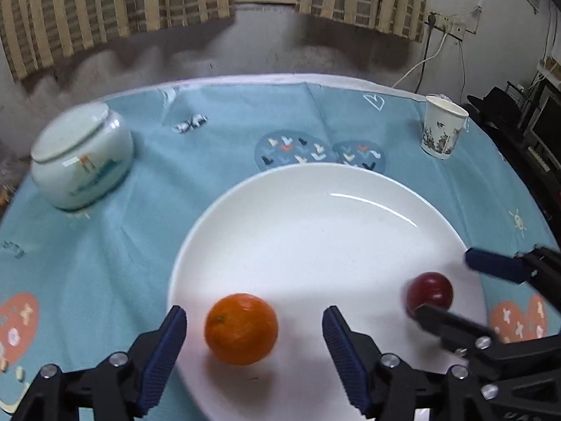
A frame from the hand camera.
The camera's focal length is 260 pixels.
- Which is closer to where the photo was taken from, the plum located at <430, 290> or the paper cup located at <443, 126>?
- Of the plum located at <430, 290> and the paper cup located at <443, 126>, the shallower in depth is the plum.
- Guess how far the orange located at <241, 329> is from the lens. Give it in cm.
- The orange located at <241, 329> sits 14.1 cm from the camera.
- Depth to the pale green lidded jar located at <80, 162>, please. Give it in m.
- Measured from the camera, the pale green lidded jar located at <80, 162> is 0.205 m away.
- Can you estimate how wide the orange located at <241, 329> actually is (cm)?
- The physical width of the orange located at <241, 329> comes out to 4.5 cm.
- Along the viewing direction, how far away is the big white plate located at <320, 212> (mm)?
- The distance from the camera to the big white plate located at <320, 212> is 227 mm.
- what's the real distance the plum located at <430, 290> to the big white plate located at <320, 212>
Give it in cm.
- The Euclidean distance from the plum located at <430, 290> to the big white plate located at <320, 212> measures 11.8 cm.
